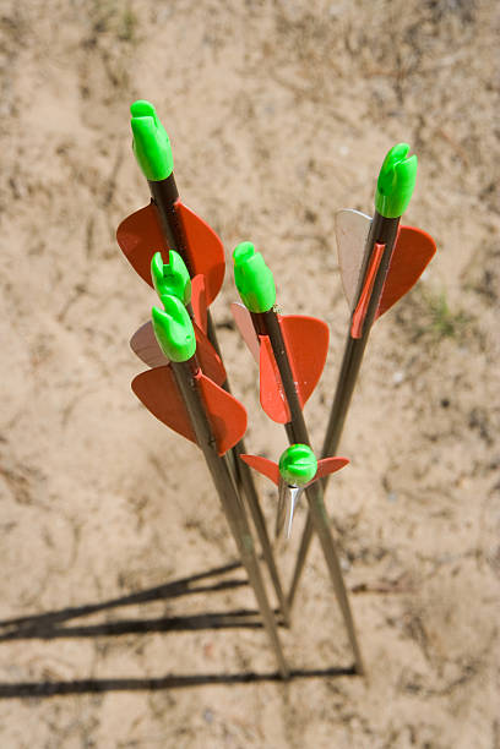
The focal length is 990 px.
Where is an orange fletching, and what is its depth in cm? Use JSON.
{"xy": [177, 411], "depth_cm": 28.3}
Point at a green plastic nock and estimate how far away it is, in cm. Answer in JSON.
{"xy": [151, 142], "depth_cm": 24.0}
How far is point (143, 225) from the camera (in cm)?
26.9
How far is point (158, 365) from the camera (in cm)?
27.8
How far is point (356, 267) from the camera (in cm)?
27.3
